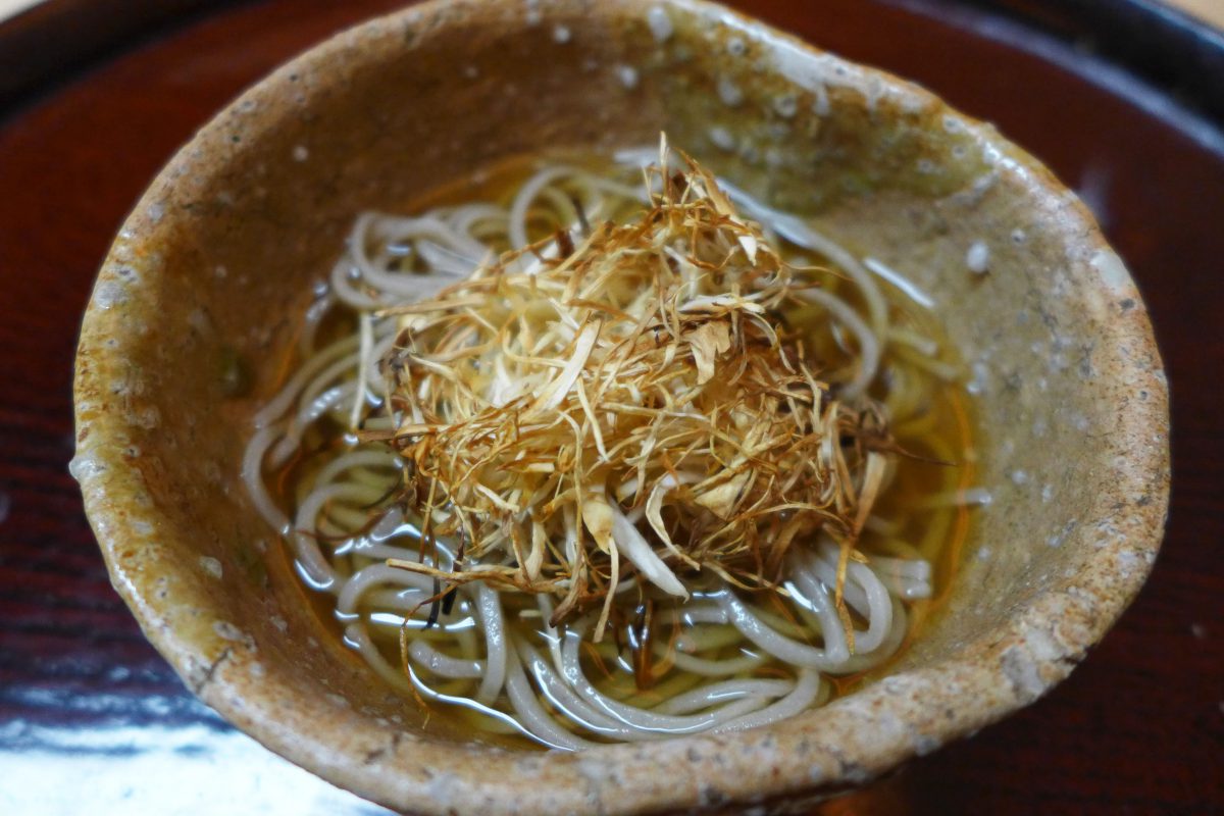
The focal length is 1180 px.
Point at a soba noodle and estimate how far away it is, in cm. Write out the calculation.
Pixel: (660, 630)
Opposite edges: (253, 435), (934, 571)
Size in pixels = √((934 - 253)² + (571 - 435)²) = 694 px
Real size ≈ 8.0 cm
Depth = focal length × real size / size in pixels = 1180 × 8.0 / 694 = 13.6 cm
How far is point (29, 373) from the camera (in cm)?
15.6
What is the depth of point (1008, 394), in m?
0.144
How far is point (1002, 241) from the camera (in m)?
0.142
